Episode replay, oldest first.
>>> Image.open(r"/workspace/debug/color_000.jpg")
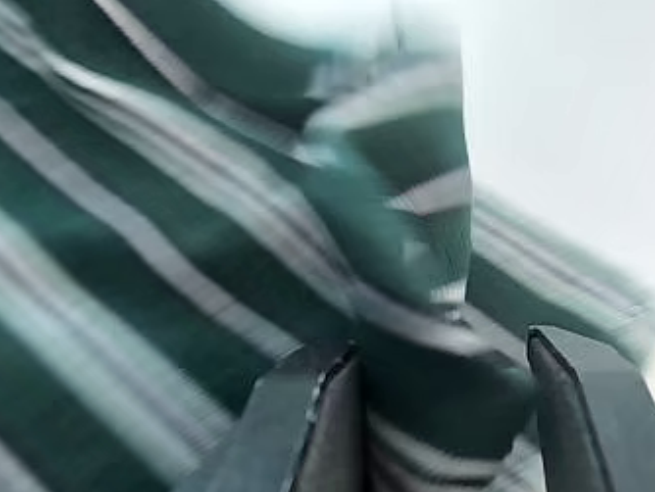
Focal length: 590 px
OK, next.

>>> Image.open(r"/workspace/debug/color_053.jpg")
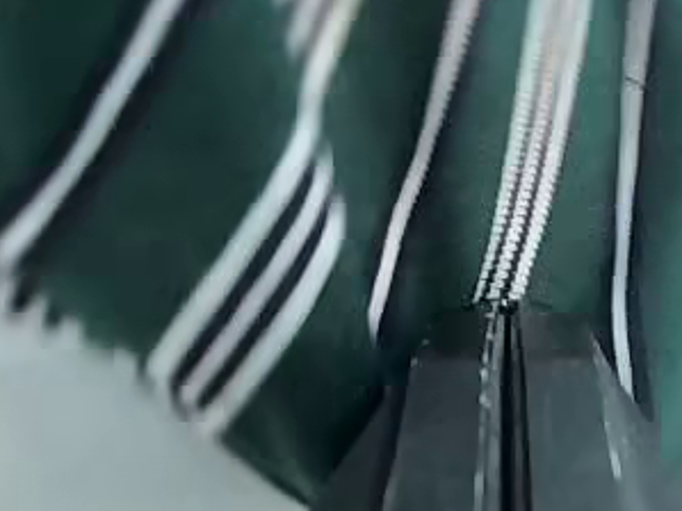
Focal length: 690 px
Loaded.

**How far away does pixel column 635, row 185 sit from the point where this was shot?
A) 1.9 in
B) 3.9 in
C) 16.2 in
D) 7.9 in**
B) 3.9 in

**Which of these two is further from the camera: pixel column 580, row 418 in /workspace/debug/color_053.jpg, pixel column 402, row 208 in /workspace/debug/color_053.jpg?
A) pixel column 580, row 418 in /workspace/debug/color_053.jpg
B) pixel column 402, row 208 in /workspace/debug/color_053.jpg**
B) pixel column 402, row 208 in /workspace/debug/color_053.jpg

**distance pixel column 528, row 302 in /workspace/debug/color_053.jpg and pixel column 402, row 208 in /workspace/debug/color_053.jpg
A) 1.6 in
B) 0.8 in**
B) 0.8 in

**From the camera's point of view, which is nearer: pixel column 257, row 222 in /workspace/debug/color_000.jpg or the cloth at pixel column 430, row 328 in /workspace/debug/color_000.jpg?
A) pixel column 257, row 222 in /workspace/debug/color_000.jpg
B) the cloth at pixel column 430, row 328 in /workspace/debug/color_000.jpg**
B) the cloth at pixel column 430, row 328 in /workspace/debug/color_000.jpg

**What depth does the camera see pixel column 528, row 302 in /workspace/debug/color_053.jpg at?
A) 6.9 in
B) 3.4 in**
B) 3.4 in

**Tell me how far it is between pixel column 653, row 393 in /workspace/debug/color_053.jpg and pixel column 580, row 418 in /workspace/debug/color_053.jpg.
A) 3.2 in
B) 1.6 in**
B) 1.6 in

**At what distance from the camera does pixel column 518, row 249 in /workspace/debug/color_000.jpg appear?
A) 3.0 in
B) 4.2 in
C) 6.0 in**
B) 4.2 in

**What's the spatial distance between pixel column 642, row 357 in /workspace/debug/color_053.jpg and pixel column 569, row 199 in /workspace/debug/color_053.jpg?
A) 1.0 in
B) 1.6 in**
A) 1.0 in

